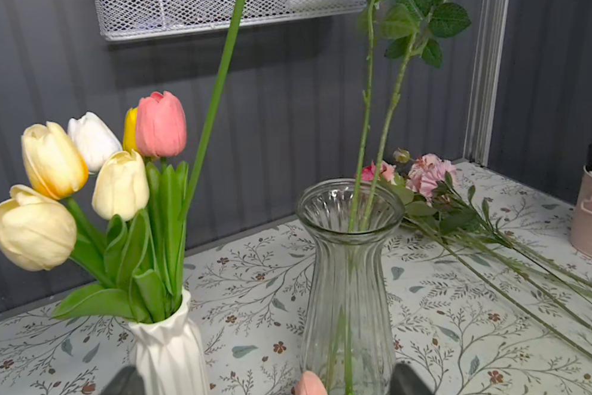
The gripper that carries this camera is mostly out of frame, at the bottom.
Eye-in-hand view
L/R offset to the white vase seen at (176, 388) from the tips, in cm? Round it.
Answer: Left: 7cm
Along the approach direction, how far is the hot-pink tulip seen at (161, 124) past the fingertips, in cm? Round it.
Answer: 19cm
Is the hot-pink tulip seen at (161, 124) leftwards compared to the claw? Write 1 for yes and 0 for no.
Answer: 1
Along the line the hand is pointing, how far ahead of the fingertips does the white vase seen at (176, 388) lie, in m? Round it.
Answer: 0.15m
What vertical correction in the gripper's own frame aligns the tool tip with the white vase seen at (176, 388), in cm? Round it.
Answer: Down: 21cm
